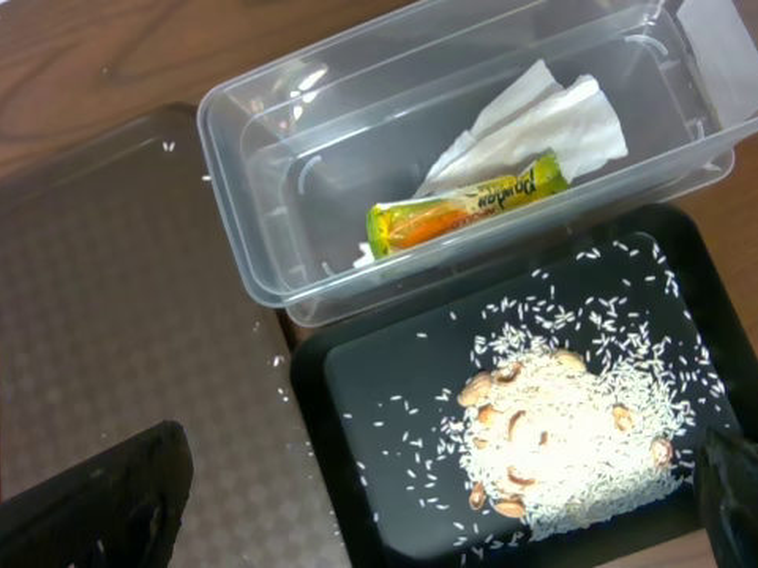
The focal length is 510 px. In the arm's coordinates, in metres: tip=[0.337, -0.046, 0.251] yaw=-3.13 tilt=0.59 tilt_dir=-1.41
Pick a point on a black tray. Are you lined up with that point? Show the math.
Black tray: at (371, 362)
Spot straight below the gripper: (476, 392)
Error right in the picture ≈ -0.072 m
Error up in the picture ≈ 0.020 m
Picture right, in the arm's axes = (cos(yaw), sin(yaw)) = (cos(-3.13), sin(-3.13)) = (-1.000, -0.012)
Picture up, in the arm's axes = (-sin(yaw), cos(yaw)) = (0.012, -1.000)
Move = error right × picture right + error up × picture up = -0.072 × (-1.000, -0.012) + 0.020 × (0.012, -1.000) = (0.072, -0.019) m
Goal = tip + move = (0.337, -0.046) + (0.072, -0.019) = (0.409, -0.065) m
Distance to move = √(0.072² + (-0.019)²) = 0.074 m
Lined up (within 0.02 m)? 0.074 ≥ 0.02, so no
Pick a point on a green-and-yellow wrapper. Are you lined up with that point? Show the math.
Green-and-yellow wrapper: at (411, 221)
Spot straight below the gripper: (476, 392)
Error right in the picture ≈ -0.040 m
Error up in the picture ≈ 0.109 m
Picture right, in the arm's axes = (cos(yaw), sin(yaw)) = (cos(-3.13), sin(-3.13)) = (-1.000, -0.012)
Picture up, in the arm's axes = (-sin(yaw), cos(yaw)) = (0.012, -1.000)
Move = error right × picture right + error up × picture up = -0.040 × (-1.000, -0.012) + 0.109 × (0.012, -1.000) = (0.041, -0.109) m
Goal = tip + move = (0.337, -0.046) + (0.041, -0.109) = (0.378, -0.155) m
Distance to move = √(0.041² + (-0.109)²) = 0.116 m
Lined up (within 0.02 m)? 0.116 ≥ 0.02, so no
